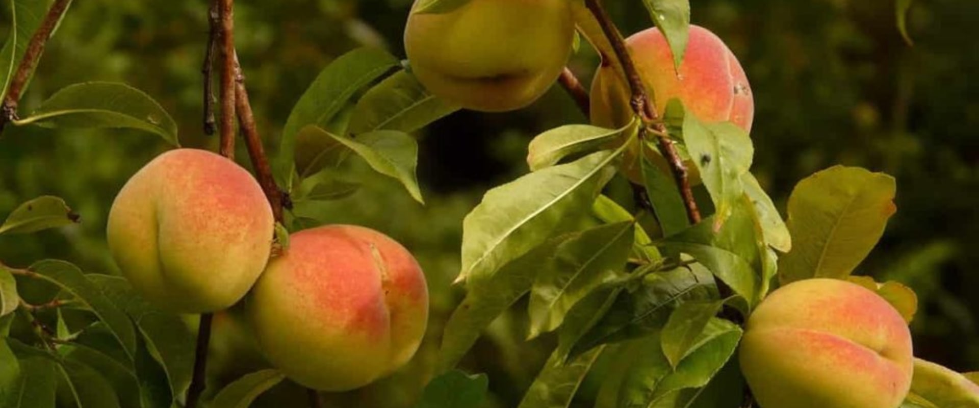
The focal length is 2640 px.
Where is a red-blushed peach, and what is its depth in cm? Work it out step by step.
Position in the image: (339, 307)
Edge pixels: (255, 331), (425, 284)
Apparent span = sqrt((425 - 255)**2 + (331 - 284)**2) = 176 px
Real span ~ 7.0 cm
Depth = focal length * real span / apparent span = 2640 * 7.0 / 176 = 105.0 cm
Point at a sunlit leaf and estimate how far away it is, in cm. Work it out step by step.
Position in the image: (104, 109)
Edge pixels: (16, 121), (176, 123)
Apparent span = sqrt((176 - 16)**2 + (123 - 121)**2) = 160 px
Real span ~ 6.8 cm
Depth = focal length * real span / apparent span = 2640 * 6.8 / 160 = 112.2 cm
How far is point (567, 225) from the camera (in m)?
1.054
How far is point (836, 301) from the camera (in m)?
1.032
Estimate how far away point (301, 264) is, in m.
1.044
